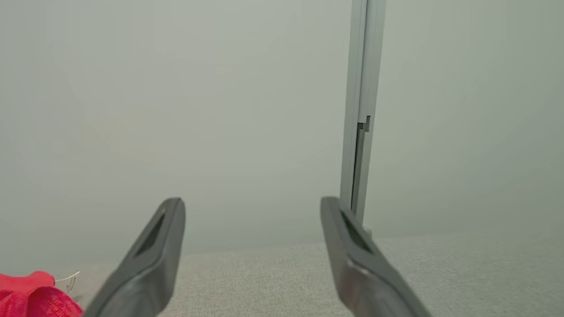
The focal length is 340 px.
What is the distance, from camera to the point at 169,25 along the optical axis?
0.619m

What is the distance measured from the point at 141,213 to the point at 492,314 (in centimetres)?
61.2

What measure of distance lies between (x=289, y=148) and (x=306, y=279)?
0.368 m

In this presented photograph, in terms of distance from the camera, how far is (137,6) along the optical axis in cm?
60.1

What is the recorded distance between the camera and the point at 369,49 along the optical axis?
71.4cm

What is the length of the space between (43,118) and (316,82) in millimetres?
523

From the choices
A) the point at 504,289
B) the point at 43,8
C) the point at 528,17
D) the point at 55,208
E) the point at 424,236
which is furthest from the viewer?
the point at 528,17

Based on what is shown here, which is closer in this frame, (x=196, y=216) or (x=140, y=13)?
(x=140, y=13)

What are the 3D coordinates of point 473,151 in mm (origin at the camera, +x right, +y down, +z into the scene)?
(438, -15, 813)

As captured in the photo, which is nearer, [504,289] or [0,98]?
[504,289]

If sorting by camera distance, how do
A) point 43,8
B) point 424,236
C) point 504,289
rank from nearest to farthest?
point 504,289
point 424,236
point 43,8

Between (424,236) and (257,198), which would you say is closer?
(424,236)

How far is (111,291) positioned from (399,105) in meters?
0.756

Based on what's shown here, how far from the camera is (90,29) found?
59.2 cm

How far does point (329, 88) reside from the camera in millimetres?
710

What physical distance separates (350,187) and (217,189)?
0.298 m

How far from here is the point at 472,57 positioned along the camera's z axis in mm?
752

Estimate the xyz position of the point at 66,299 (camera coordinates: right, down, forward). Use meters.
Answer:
(-0.200, 0.131, 0.296)

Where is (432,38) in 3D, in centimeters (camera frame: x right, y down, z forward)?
(30.4, -24.2, 72.8)

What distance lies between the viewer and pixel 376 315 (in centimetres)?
6.7

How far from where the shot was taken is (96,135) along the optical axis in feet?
2.087

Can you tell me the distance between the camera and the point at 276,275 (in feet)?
1.325

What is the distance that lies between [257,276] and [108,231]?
43.7 cm
